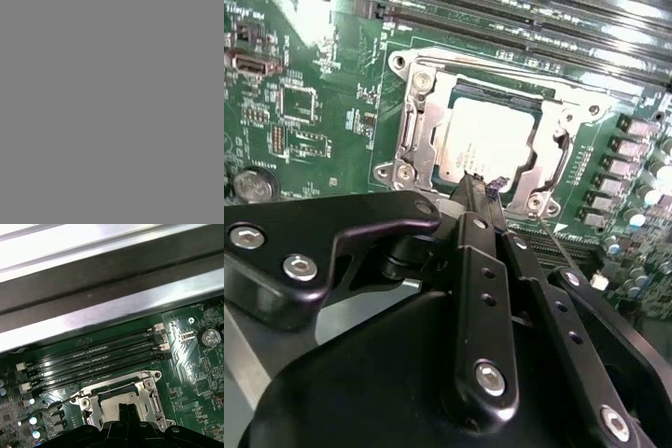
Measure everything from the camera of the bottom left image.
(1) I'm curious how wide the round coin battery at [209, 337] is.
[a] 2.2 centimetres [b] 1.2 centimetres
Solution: a
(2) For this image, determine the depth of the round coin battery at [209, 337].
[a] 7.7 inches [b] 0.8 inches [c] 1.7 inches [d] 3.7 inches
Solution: a
